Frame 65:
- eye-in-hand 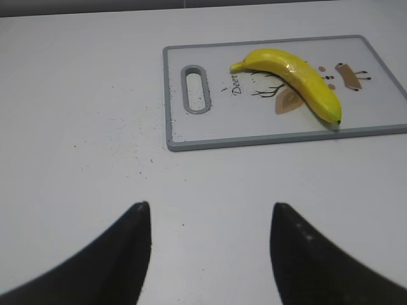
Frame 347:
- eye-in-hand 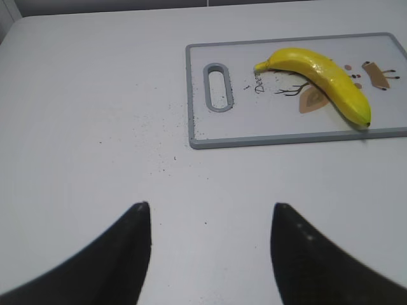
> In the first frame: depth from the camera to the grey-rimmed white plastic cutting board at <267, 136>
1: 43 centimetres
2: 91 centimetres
1
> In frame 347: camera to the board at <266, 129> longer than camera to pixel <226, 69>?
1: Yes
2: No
2
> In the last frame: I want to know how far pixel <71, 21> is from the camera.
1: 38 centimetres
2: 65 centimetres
2
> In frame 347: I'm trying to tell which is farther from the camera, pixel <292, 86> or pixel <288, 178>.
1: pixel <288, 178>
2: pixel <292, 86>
2
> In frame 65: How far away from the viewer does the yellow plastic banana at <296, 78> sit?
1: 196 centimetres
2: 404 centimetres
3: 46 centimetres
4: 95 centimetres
3
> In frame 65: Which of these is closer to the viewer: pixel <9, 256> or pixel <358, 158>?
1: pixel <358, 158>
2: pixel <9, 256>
2
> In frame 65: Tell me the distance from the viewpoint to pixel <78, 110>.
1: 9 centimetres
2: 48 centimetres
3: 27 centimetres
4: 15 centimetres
2
